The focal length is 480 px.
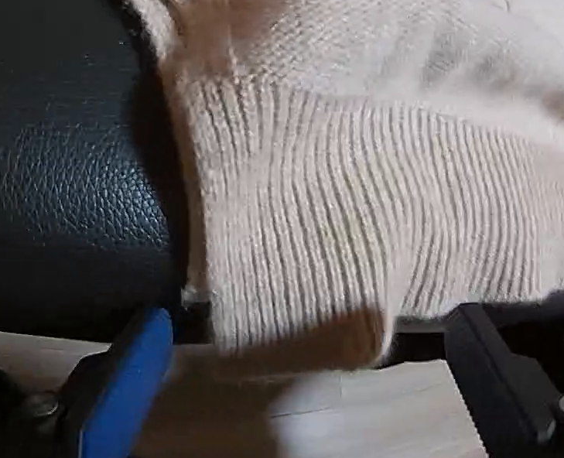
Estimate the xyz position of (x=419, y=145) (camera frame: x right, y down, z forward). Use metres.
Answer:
(0.043, -0.025, 0.142)

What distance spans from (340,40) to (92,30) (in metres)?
0.063

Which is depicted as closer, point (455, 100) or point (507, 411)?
point (507, 411)

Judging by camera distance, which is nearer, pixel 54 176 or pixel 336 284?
pixel 54 176

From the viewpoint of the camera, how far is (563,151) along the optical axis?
20.9 cm

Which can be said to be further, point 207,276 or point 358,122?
point 358,122

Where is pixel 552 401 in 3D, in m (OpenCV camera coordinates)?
(0.048, 0.033, 0.073)

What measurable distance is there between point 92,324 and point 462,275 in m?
0.111

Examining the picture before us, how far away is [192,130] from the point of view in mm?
107

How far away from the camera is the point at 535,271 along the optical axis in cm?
16.8

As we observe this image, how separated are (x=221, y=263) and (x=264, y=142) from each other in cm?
3.1

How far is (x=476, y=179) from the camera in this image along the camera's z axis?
0.155 meters

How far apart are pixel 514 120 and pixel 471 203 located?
0.191 ft

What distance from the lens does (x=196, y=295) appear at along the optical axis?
0.111 m

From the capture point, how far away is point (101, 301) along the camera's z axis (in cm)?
10.2

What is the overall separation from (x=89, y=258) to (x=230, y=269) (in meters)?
0.032

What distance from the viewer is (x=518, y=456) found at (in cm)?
7.0

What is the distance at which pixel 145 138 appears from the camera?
0.108m

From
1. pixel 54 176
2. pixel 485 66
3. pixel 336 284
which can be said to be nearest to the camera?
pixel 54 176

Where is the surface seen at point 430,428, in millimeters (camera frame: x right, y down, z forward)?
(265, 373, 794)

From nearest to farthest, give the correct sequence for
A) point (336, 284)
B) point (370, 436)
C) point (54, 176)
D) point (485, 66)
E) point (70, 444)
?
point (70, 444)
point (54, 176)
point (336, 284)
point (485, 66)
point (370, 436)

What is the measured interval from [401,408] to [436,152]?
28.55 inches

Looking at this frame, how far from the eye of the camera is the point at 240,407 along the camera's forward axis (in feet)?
2.067
